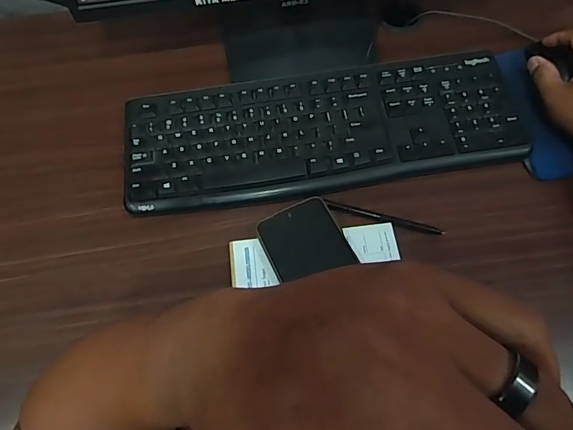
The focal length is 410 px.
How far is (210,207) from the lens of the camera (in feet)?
1.439

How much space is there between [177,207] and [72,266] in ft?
0.410

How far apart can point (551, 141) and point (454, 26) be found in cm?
19.9

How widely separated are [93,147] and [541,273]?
0.515 m

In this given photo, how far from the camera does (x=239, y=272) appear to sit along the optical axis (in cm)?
40.5

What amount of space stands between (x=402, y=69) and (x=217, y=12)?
24.6 cm

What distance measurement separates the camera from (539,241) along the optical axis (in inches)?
16.42

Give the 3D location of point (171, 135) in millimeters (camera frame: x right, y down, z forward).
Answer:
(-129, -88, 456)

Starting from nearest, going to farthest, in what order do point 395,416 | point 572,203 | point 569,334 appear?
point 395,416, point 569,334, point 572,203

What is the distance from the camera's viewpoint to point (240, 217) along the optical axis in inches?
16.98

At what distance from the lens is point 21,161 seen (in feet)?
1.596

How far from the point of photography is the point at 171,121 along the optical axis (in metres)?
0.464

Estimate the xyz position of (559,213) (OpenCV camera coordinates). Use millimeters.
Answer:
(285, -2, 427)

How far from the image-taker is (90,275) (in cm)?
42.1

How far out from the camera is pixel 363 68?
0.485 metres

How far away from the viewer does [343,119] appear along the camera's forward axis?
0.457 meters

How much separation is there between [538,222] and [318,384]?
1.375ft

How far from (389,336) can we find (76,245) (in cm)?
41.9

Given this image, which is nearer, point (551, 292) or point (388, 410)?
point (388, 410)

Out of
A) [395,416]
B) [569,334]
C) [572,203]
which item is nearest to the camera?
[395,416]

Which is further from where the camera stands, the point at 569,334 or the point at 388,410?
the point at 569,334

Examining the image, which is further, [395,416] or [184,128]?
[184,128]

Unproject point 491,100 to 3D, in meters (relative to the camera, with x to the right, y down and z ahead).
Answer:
(0.231, -0.129, 0.460)
